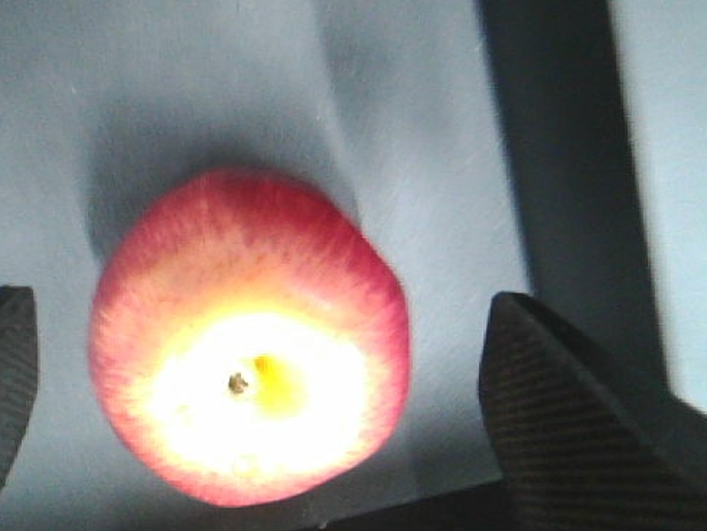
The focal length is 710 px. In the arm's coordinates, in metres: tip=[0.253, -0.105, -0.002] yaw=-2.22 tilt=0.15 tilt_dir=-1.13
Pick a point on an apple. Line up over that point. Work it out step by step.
Apple: pixel (250, 338)
Going straight down, the gripper lands at: (266, 291)
Offset right in the picture ≈ -0.003 m
Offset up in the picture ≈ -0.010 m
Picture right, in the arm's axes = (cos(yaw), sin(yaw)) = (cos(-2.22), sin(-2.22)) = (-0.605, -0.797)
Picture up, in the arm's axes = (-sin(yaw), cos(yaw)) = (0.797, -0.605)
Move = offset right · picture right + offset up · picture up = -0.003 · (-0.605, -0.797) + (-0.010) · (0.797, -0.605) = (-0.006, 0.008) m
New position = tip + move = (0.253, -0.105) + (-0.006, 0.008) = (0.247, -0.097) m
Length of the move = √((-0.006)² + 0.008²) = 0.010 m
Lined up before the move (within 0.02 m)? 0.010 < 0.02, so yes
